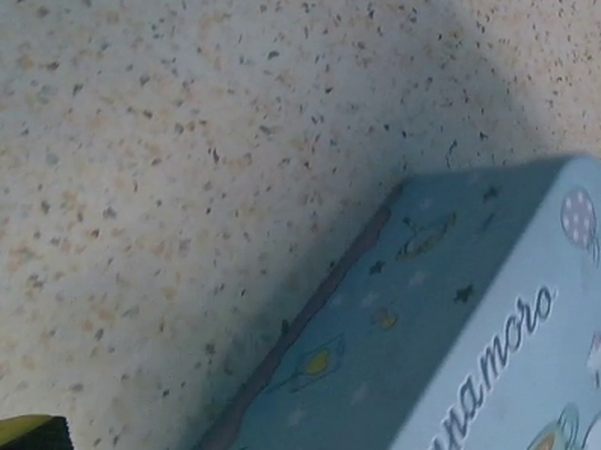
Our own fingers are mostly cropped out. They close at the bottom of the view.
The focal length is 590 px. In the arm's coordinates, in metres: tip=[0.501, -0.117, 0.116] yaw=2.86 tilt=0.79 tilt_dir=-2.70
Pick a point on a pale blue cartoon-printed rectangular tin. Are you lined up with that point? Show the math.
Pale blue cartoon-printed rectangular tin: pixel (446, 429)
Where the gripper would land, going straight down: (155, 349)
Offset right in the picture ~ 0.044 m
Offset up in the picture ~ -0.012 m
Picture right, in the arm's axes = (cos(yaw), sin(yaw)) = (cos(2.86), sin(2.86)) = (-0.961, 0.278)
Picture up, in the arm's axes = (-sin(yaw), cos(yaw)) = (-0.278, -0.961)
Move = offset right * picture right + offset up * picture up = 0.044 * (-0.961, 0.278) + (-0.012) * (-0.278, -0.961) = (-0.039, 0.024) m
Target = tip + move = (0.501, -0.117) + (-0.039, 0.024) = (0.462, -0.093) m
Distance to move = sqrt((-0.039)**2 + 0.024**2) = 0.046 m
Lined up (within 0.02 m)? 0.046 >= 0.02, so no
